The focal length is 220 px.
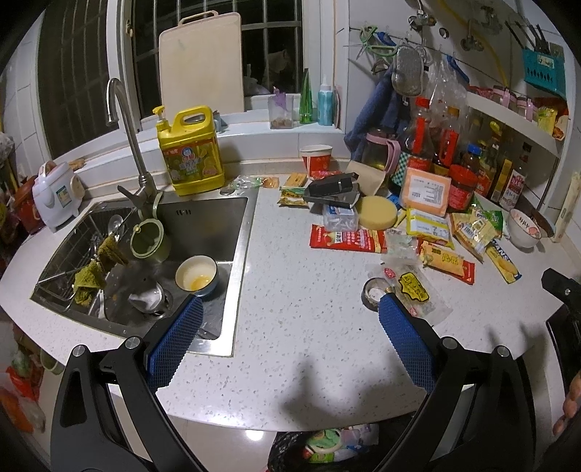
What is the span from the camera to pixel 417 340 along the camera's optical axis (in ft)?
0.221

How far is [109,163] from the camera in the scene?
21.15 inches

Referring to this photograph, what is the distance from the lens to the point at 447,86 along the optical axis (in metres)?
0.381

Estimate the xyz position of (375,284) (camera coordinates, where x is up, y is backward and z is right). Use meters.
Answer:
(-0.068, -0.299, 0.120)

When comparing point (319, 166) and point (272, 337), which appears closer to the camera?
point (272, 337)

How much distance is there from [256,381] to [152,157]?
0.647 meters

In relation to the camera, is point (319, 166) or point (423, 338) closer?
point (423, 338)

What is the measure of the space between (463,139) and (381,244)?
41.1cm

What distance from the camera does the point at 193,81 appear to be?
0.521 meters

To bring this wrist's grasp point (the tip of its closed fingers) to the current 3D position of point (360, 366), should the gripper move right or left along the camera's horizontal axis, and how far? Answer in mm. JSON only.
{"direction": "right", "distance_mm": 83}

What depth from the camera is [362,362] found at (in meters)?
0.232

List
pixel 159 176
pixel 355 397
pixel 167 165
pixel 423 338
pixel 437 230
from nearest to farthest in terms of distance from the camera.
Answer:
pixel 423 338, pixel 355 397, pixel 437 230, pixel 167 165, pixel 159 176

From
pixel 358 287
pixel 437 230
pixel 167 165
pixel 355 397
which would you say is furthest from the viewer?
pixel 167 165

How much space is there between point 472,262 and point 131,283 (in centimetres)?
91.5

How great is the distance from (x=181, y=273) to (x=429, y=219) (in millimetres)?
619

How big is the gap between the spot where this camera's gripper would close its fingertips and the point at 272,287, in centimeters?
19.8

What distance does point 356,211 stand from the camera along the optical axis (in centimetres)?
39.7

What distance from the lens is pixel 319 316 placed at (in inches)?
11.21

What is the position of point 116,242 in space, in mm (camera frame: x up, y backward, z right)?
(-14, -421, -427)

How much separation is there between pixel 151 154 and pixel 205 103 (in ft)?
0.747

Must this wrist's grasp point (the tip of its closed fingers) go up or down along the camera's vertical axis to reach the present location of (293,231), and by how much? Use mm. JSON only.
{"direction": "up", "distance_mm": 44}

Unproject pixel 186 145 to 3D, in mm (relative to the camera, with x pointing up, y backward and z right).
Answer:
(209, -444, -241)

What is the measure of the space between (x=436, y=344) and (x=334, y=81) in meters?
0.616

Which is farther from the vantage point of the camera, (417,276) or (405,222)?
(405,222)

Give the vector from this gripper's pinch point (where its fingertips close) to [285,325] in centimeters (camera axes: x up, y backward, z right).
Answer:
(-8.2, -14.5, -0.7)

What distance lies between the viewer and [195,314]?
0.301 ft

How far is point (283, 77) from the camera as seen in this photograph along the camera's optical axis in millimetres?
662
